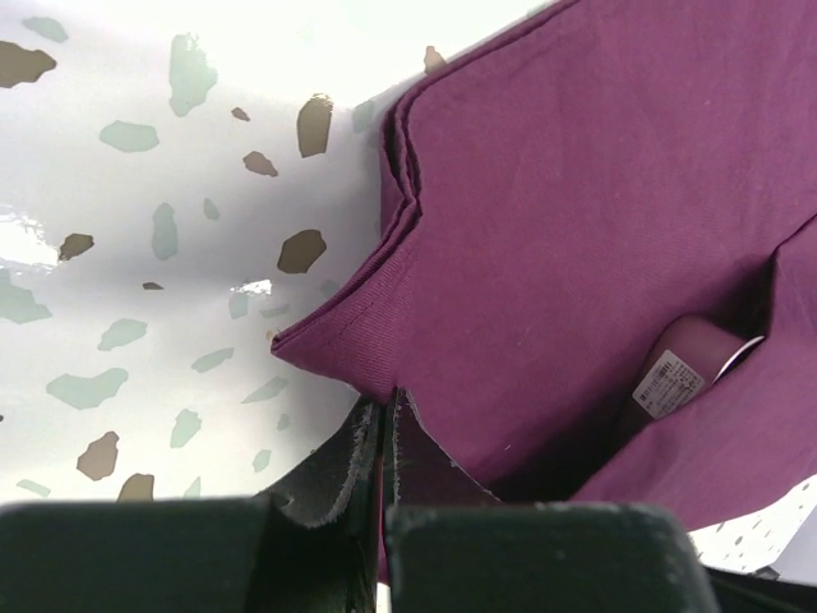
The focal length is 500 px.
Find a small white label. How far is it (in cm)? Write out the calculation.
Position in the image: (670, 383)
Edges: (646, 412), (687, 364)
Apparent size = √((687 − 646)² + (412 − 364)²) = 63 px
Physical size ≈ 4.0 cm
Depth = focal length × physical size / apparent size = 500 × 4.0 / 63 = 31.7 cm
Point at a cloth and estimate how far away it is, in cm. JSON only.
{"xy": [600, 178], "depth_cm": 22.5}
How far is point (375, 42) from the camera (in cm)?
15.7
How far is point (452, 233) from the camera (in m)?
0.200
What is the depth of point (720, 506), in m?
0.379
